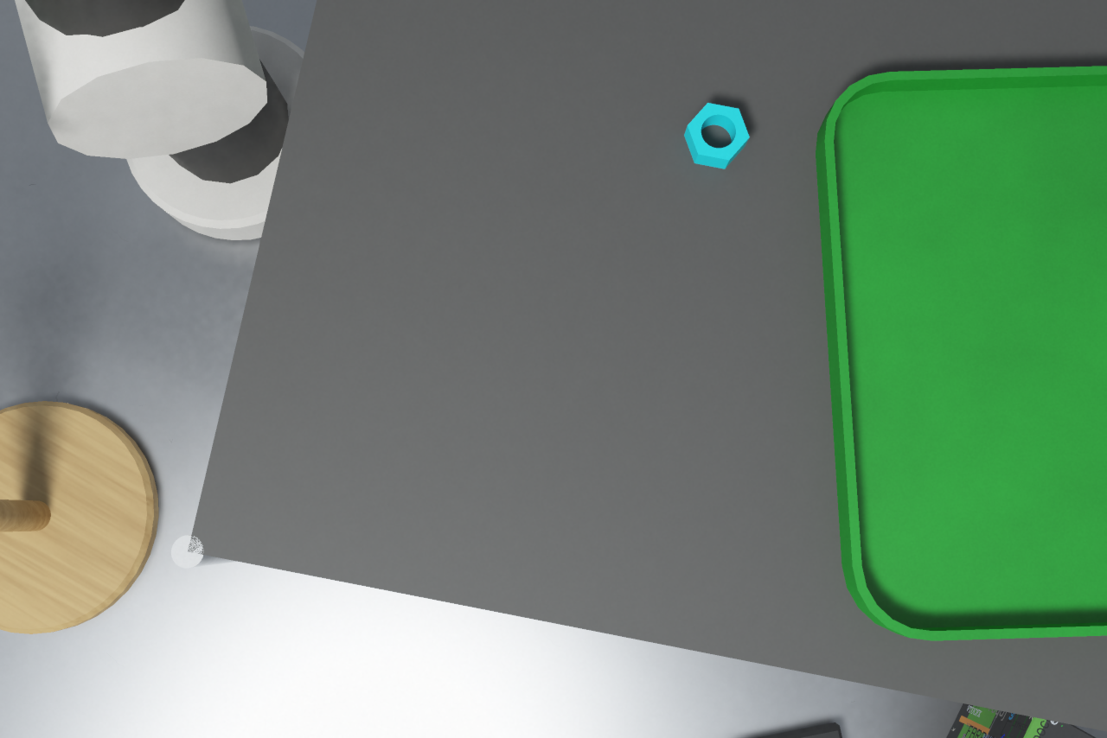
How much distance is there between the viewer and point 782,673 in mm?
641

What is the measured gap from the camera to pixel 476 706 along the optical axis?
638mm

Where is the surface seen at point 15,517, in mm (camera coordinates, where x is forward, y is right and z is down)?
(597, -293, 81)

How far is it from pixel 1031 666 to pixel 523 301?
0.213 metres

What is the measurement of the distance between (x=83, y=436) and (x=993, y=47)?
0.526 meters

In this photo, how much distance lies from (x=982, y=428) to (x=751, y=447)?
3.13 inches

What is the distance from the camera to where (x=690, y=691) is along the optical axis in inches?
25.18

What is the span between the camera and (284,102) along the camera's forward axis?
2.107ft

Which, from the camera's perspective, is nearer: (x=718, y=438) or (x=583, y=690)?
(x=718, y=438)

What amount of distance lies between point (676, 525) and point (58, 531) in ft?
1.389

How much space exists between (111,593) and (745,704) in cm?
37.4

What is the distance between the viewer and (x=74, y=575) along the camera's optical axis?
634 mm

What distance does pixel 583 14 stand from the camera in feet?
1.318

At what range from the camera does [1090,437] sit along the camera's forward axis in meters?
0.378

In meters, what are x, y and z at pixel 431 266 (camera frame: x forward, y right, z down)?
(0.389, -0.043, -0.036)

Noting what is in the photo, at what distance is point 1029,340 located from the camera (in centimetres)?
38.3

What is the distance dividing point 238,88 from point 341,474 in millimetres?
215

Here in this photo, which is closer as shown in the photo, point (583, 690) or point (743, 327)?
point (743, 327)

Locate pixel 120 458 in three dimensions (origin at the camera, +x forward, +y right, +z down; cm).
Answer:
(64.3, -25.4, 5.3)

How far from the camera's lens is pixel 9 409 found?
2.128 ft
